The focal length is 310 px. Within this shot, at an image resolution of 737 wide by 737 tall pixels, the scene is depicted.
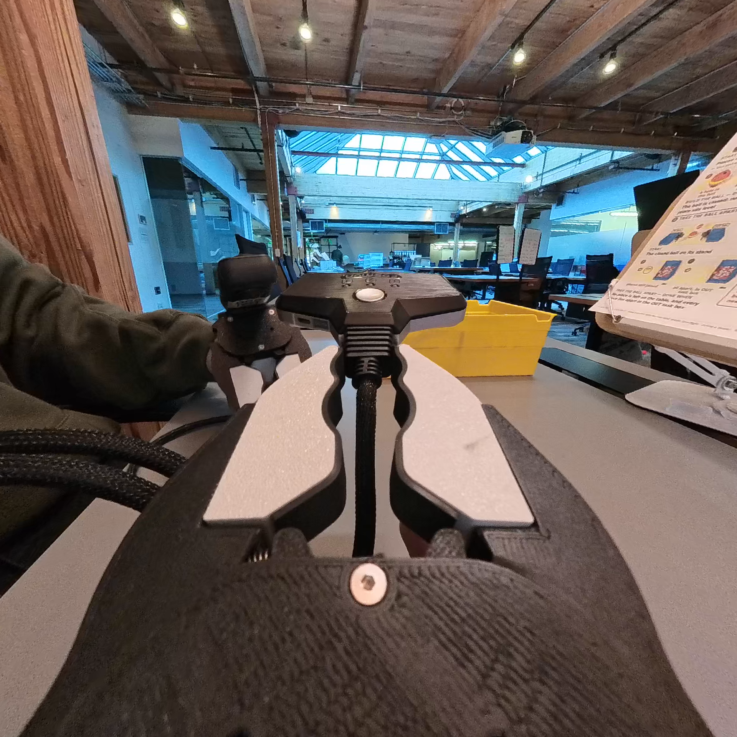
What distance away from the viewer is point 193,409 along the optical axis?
1.254ft

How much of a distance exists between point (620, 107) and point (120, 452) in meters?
7.517

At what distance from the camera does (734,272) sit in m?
0.322

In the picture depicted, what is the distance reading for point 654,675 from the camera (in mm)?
44

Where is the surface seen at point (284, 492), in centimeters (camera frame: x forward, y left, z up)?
(6.8, 1.9, -2.7)

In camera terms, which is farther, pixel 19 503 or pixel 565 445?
pixel 565 445

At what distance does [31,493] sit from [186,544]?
28.9 centimetres

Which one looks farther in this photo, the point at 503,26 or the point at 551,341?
the point at 503,26

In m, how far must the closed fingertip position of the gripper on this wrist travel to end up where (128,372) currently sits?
0.358

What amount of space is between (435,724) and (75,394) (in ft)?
1.526

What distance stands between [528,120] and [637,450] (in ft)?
21.427

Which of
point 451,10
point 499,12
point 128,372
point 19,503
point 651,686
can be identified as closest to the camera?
point 651,686

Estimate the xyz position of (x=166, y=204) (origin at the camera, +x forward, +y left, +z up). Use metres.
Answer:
(4.765, 3.120, 2.529)

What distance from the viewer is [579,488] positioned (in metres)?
0.252

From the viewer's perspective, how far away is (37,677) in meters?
0.133

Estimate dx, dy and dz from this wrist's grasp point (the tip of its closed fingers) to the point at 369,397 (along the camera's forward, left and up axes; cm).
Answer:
(-2.4, 0.0, -1.9)

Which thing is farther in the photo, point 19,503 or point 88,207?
point 88,207

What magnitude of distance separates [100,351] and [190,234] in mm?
5684

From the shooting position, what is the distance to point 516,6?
3180 millimetres

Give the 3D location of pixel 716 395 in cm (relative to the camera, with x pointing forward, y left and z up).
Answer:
(42.5, -47.9, -3.7)

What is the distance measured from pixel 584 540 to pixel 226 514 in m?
0.072

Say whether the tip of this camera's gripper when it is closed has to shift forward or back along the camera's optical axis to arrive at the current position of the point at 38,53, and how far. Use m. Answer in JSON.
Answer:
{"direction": "forward", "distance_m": 0.445}

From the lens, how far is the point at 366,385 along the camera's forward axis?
12.3 cm

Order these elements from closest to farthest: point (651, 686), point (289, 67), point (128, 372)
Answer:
point (651, 686)
point (128, 372)
point (289, 67)

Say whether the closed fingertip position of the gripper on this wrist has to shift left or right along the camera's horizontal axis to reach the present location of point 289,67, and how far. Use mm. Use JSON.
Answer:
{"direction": "left", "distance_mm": 1039}

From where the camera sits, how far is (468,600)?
0.158ft

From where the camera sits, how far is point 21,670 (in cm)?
13.5
